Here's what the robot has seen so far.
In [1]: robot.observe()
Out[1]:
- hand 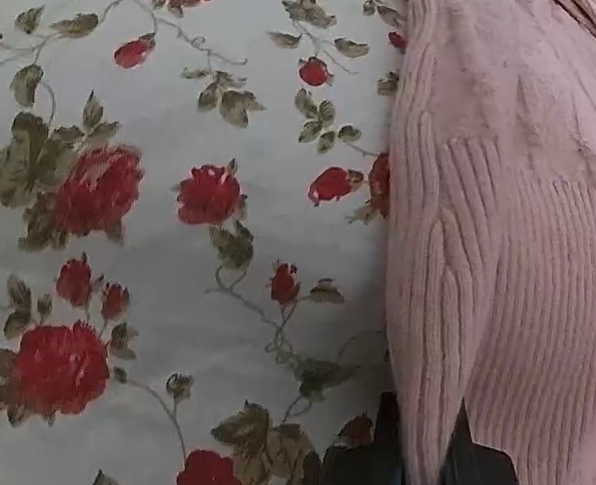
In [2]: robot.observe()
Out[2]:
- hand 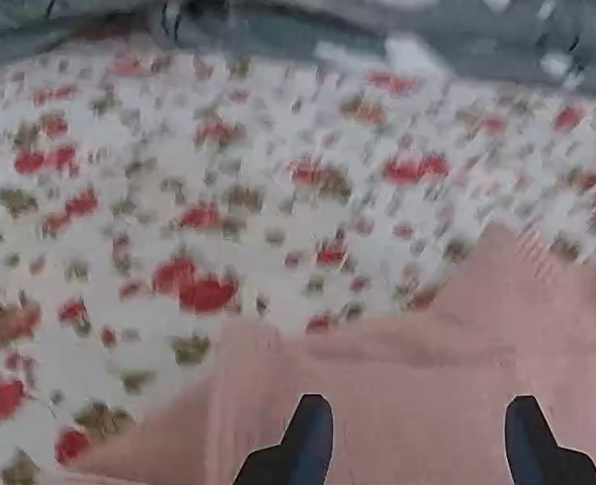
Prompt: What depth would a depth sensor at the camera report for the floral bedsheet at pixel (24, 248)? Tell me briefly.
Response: About 22.5 centimeters.

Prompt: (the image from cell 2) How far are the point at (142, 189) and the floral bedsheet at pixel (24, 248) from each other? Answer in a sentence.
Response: I get 7.2 centimeters.

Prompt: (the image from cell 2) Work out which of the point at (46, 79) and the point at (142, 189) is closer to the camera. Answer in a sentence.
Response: The point at (142, 189) is closer to the camera.

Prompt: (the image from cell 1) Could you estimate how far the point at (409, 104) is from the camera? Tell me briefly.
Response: Roughly 12.5 centimeters.

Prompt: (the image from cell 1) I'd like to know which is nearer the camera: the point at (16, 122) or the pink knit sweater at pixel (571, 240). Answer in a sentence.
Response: That would be the point at (16, 122).

